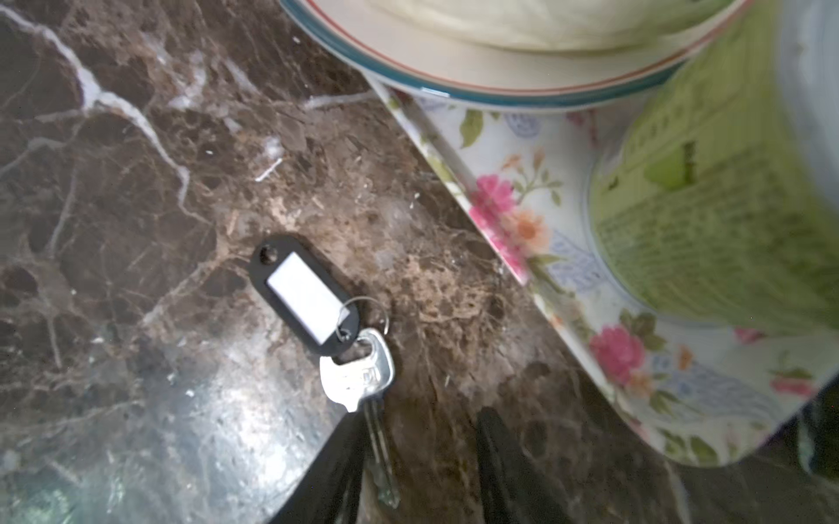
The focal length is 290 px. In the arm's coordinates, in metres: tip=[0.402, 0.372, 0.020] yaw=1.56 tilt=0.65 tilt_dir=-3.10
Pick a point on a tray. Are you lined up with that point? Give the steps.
Tray: pixel (545, 254)
Going straight down, the gripper lands at: (416, 421)
Gap right in the image ≈ 0.044 m
Gap up in the image ≈ 0.051 m
Image right, in the arm's axes = (cos(yaw), sin(yaw)) = (cos(1.56), sin(1.56)) = (0.011, 1.000)
Image up, in the arm's axes = (-sin(yaw), cos(yaw)) = (-1.000, 0.011)
Move = gap right · image right + gap up · image up = 0.044 · (0.011, 1.000) + 0.051 · (-1.000, 0.011) = (-0.051, 0.045) m
New position = tip + move = (0.402, 0.372) + (-0.051, 0.045) = (0.351, 0.417) m
Length of the move = √((-0.051)² + 0.045²) = 0.068 m
Lined up (within 0.02 m)? 0.068 ≥ 0.02, so no
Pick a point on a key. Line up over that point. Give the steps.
Key: pixel (359, 376)
Going straight down, the gripper lands at: (416, 421)
Gap right in the image ≈ -0.019 m
Gap up in the image ≈ 0.013 m
Image right, in the arm's axes = (cos(yaw), sin(yaw)) = (cos(1.56), sin(1.56)) = (0.011, 1.000)
Image up, in the arm's axes = (-sin(yaw), cos(yaw)) = (-1.000, 0.011)
Move = gap right · image right + gap up · image up = -0.019 · (0.011, 1.000) + 0.013 · (-1.000, 0.011) = (-0.013, -0.019) m
New position = tip + move = (0.402, 0.372) + (-0.013, -0.019) = (0.389, 0.353) m
Length of the move = √((-0.013)² + (-0.019)²) = 0.023 m
Lined up already (within 0.02 m)? 0.023 ≥ 0.02, so no
